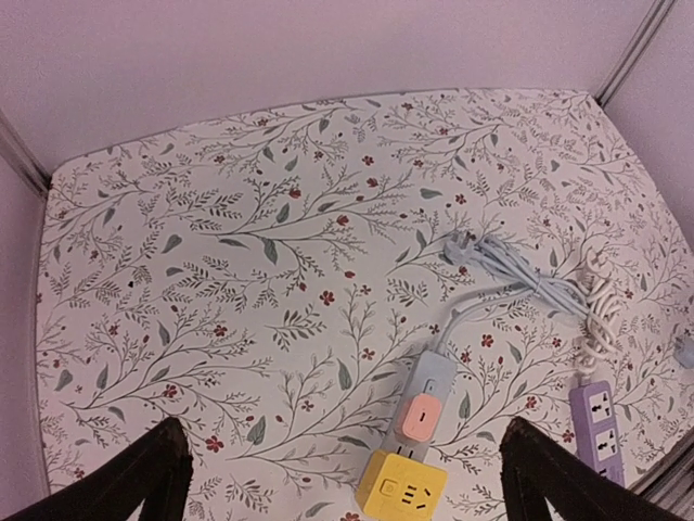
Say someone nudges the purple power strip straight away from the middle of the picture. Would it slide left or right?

Right

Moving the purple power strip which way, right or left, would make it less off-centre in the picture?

Left

